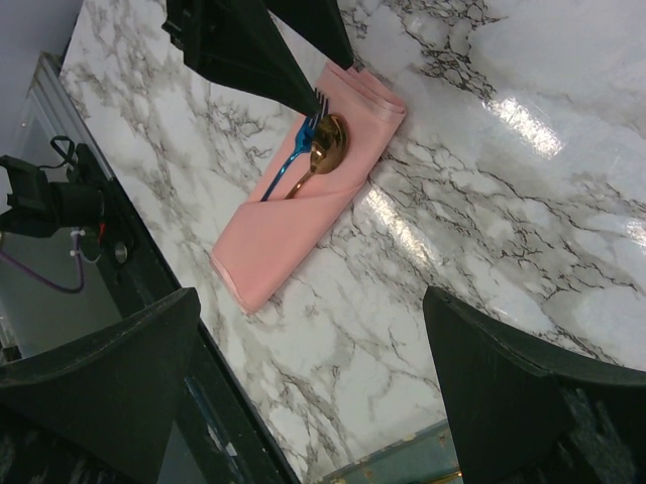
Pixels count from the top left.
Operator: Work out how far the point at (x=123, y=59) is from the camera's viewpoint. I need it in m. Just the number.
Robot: 0.522
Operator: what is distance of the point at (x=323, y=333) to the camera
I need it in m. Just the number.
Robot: 0.378
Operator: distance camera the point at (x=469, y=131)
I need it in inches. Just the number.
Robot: 11.4
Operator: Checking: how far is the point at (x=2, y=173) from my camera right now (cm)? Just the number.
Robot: 45.0
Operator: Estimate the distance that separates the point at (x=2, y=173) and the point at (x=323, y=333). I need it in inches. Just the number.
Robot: 16.2
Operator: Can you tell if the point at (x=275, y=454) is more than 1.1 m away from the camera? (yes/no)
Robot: no
